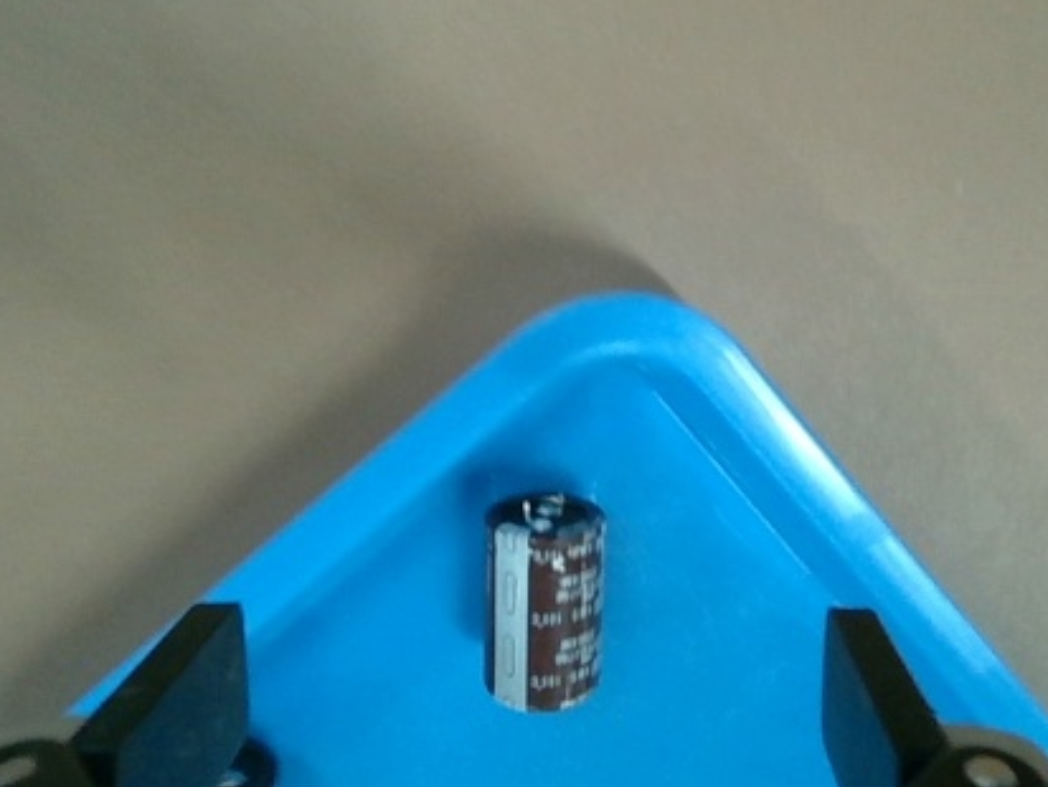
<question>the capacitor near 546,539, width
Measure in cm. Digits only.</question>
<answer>2.8</answer>
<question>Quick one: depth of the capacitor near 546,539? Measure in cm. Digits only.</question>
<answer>23.5</answer>
